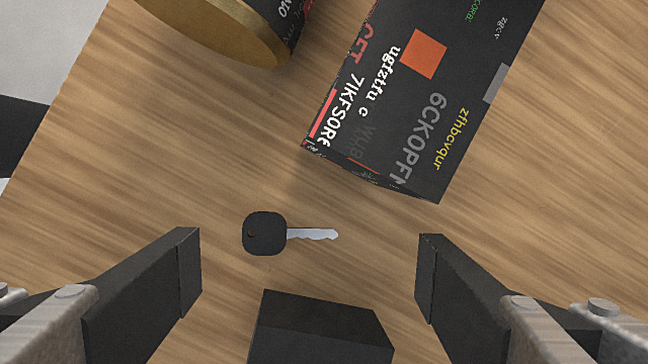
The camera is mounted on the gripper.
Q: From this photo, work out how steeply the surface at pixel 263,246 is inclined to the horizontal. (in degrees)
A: 0 deg
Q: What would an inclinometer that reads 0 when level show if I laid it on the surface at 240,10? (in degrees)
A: 54 deg
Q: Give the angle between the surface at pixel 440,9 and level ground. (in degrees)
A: 0 deg
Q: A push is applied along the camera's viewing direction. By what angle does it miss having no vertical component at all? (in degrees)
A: 82 deg
